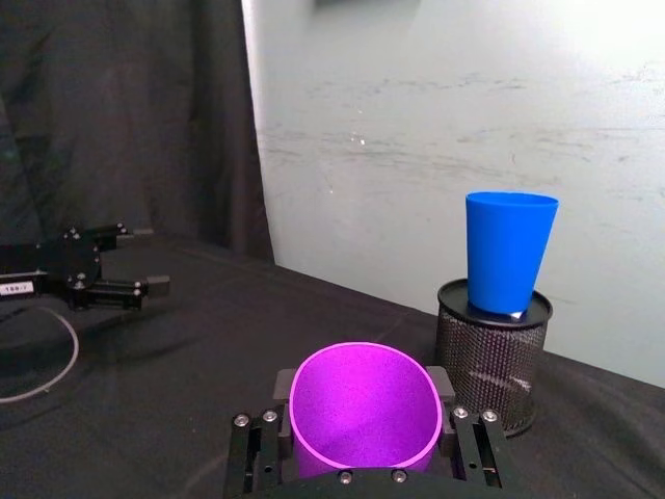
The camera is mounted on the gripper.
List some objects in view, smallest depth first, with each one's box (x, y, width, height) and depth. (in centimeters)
blue cup: [466, 192, 92, 122]; 27.3 cm
black mesh pencil holder: [434, 280, 118, 157]; 29.1 cm

